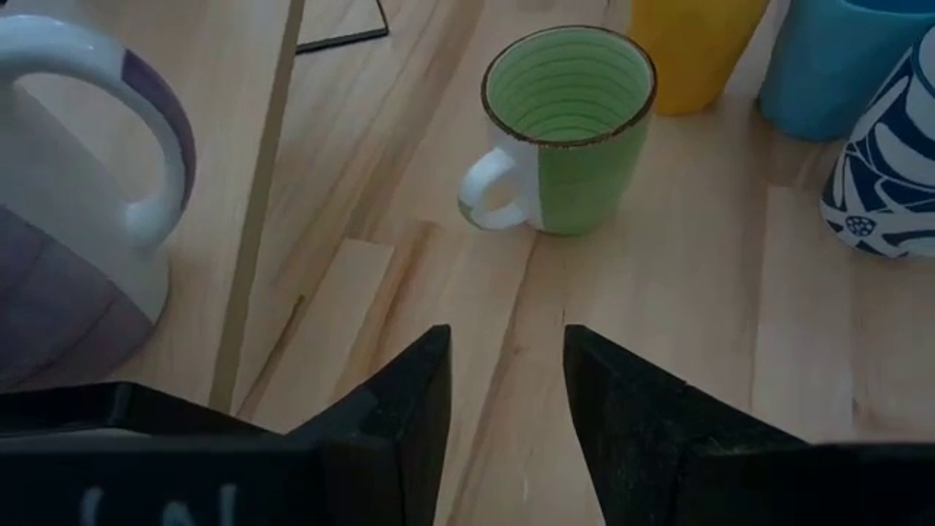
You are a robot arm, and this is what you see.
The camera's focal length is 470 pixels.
Suppose a depth-based mist overlay is applied to the picture. Which of the ribbed purple ceramic mug at (x=82, y=254) or the white handle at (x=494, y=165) would be hidden more by the mist?
The white handle.
Would sliding the green mug at (x=570, y=81) a little rightward in the image bring it nearer to the ribbed purple ceramic mug at (x=82, y=254)?
No.
To give the green mug at (x=570, y=81) more sideways clearance from the ribbed purple ceramic mug at (x=82, y=254), which way should the green mug at (x=570, y=81) be slid in the image, left or right?
Right.
Does the green mug at (x=570, y=81) fall short of being as close to the camera as the ribbed purple ceramic mug at (x=82, y=254)?
Yes.
